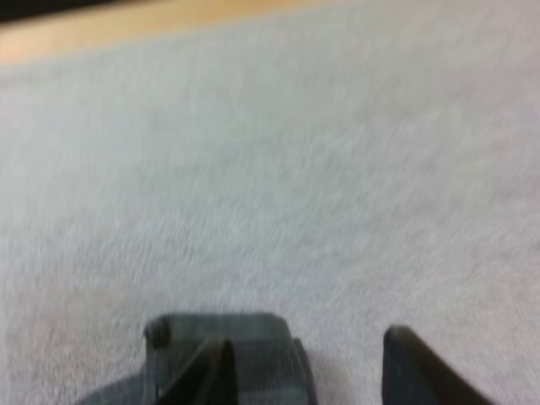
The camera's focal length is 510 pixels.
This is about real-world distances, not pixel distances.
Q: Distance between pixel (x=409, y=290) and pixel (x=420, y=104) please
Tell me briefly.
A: roughly 0.126 metres
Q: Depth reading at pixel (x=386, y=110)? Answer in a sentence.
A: It's 0.332 metres away.
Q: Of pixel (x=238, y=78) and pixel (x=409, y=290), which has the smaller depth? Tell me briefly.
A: Going with pixel (x=409, y=290).
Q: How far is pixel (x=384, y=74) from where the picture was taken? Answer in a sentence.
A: It's roughly 0.343 metres from the lens.
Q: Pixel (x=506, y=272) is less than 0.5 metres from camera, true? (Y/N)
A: Y
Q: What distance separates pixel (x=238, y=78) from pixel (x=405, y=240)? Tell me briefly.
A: Around 0.149 metres.
